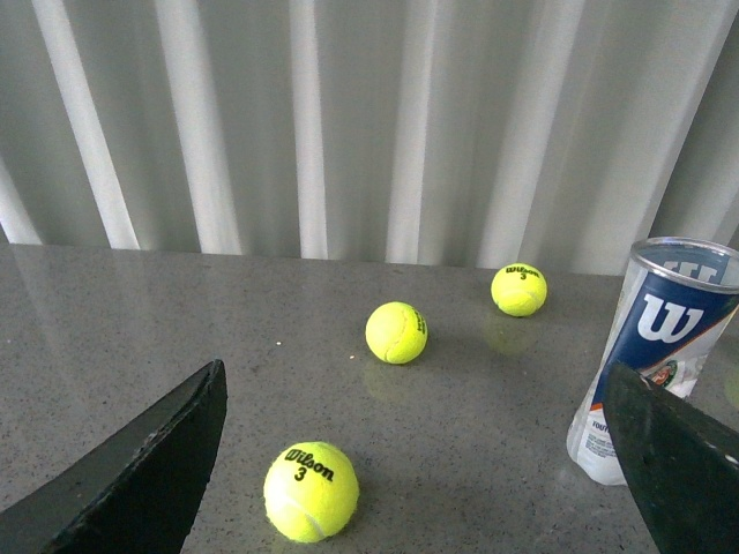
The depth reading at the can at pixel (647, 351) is 31.3 cm.
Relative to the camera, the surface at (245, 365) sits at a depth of 49.8 cm.
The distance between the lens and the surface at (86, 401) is 44.1 cm.
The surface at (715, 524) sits 7.2 cm from the camera.
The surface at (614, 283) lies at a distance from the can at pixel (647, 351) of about 43.2 cm.
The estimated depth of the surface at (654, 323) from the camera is 30.2 cm.
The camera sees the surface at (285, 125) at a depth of 62.4 cm.
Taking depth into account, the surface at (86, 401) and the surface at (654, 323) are 49.0 cm apart.
